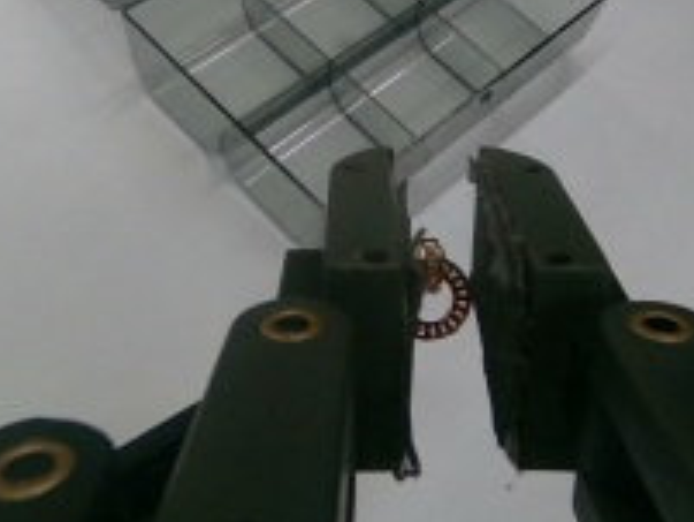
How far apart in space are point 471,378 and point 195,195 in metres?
0.137

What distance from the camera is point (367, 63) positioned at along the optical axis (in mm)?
353

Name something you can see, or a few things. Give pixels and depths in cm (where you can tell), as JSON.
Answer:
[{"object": "copper-coloured coil", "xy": [443, 299]}, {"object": "box", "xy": [378, 39], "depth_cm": 34.5}]

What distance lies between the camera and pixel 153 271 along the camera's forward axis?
0.993ft

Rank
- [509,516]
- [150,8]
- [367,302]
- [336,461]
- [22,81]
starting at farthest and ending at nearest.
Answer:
[22,81] > [150,8] > [509,516] > [367,302] > [336,461]

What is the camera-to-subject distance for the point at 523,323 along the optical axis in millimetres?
83

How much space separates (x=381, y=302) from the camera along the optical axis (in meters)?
0.082

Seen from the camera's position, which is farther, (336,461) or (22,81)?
(22,81)

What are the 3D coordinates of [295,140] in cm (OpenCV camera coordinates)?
(-2.3, -5.4, 33.3)

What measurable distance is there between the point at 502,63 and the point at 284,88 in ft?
0.372

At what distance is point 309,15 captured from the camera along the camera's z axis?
36.3cm

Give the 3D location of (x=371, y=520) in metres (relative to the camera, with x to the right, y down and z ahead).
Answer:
(0.009, 0.092, 0.271)

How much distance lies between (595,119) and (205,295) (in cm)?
20.7

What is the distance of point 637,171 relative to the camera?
1.159 ft

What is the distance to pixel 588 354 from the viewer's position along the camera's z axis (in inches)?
3.17

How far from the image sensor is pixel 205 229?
313mm

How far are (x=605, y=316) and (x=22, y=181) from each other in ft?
0.944

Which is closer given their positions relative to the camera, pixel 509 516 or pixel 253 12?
pixel 509 516
